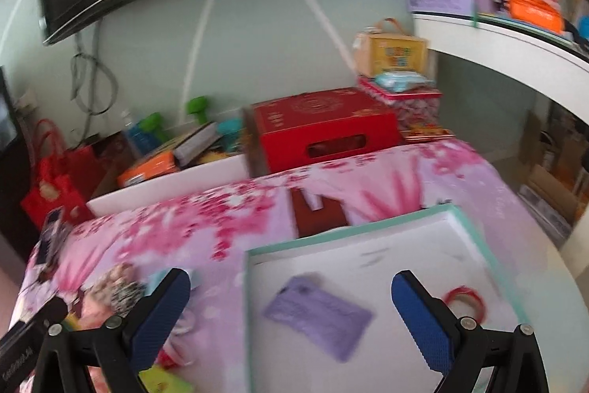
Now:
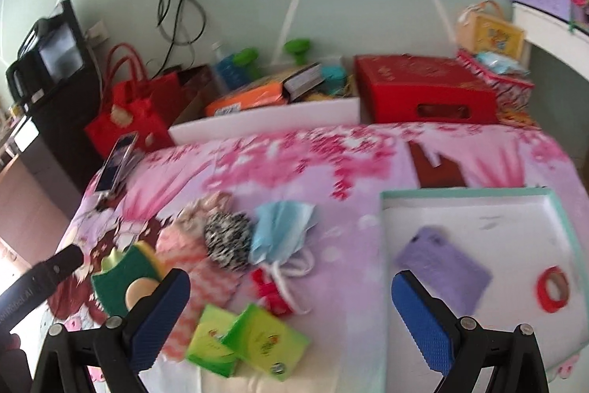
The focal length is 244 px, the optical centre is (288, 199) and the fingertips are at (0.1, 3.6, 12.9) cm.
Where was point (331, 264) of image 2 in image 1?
[210, 321]
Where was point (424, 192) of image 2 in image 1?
[297, 241]
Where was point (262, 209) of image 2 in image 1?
[154, 276]
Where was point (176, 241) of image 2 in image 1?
[91, 309]
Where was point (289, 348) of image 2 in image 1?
out of view
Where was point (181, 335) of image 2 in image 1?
[103, 385]
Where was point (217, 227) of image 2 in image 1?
[118, 296]
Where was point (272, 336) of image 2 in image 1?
[160, 383]
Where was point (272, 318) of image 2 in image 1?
[161, 369]
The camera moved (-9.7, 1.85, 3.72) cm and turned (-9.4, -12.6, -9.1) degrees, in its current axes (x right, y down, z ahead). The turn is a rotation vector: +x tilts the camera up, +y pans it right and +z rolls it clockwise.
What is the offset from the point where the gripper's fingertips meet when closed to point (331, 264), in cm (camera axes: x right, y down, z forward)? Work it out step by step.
Match in image 1: (210, 321)
Lens distortion: too large to triangulate
Estimated depth ≈ 25.1 cm
Right of the camera ≈ 4.6 cm
Down from the camera ≈ 7.0 cm
From the fingertips = (right, down, depth) - fingertips = (4.6, 7.0, 25.1) - (0.1, 3.6, 12.9) = (4.5, 3.4, 12.2) cm
If I closed now, would that point be between the fingertips? no
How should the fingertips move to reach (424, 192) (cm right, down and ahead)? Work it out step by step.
Match in image 1: (297, 241)
Lens distortion: too large to triangulate
Estimated depth ≈ 25.8 cm
Right of the camera ≈ 16.2 cm
Down from the camera ≈ -0.8 cm
From the fingertips = (right, down, depth) - fingertips = (16.2, -0.8, 25.8) - (0.1, 3.6, 12.9) = (16.1, -4.4, 12.9) cm
If I closed now, would that point be between the fingertips? no
